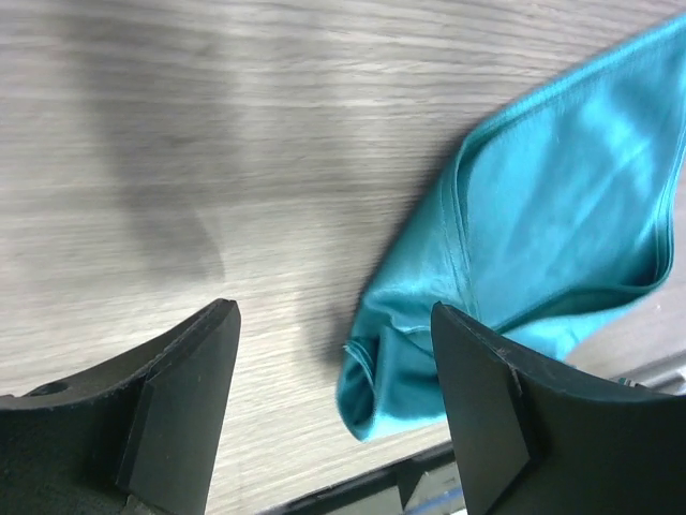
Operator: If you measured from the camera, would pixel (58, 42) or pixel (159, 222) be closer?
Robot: pixel (58, 42)
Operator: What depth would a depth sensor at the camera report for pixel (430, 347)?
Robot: 22.3 cm
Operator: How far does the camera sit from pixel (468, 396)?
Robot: 10.8 cm
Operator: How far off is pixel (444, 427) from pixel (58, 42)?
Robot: 32.3 cm
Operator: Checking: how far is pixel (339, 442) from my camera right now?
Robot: 26.9 cm
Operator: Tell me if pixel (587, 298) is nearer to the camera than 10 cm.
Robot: no
